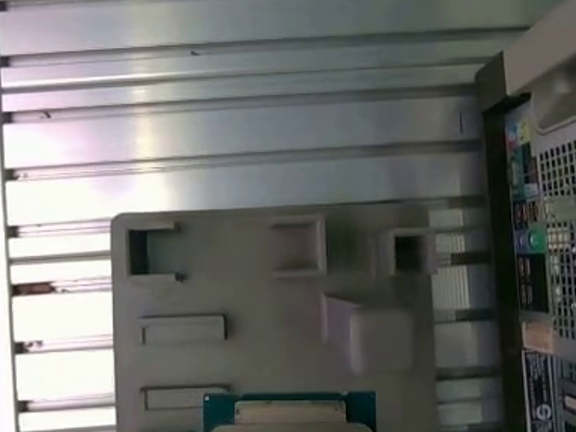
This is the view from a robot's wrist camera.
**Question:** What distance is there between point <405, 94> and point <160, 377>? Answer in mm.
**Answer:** Around 259 millimetres, point to point.

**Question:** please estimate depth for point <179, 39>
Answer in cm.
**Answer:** It's roughly 41.8 centimetres from the lens.

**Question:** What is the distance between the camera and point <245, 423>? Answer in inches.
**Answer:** Roughly 5.7 inches.

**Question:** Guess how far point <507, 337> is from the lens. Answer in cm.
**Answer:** I'd say 40.3 centimetres.

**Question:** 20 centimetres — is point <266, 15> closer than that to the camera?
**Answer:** No.

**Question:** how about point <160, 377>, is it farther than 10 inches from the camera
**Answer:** Yes.

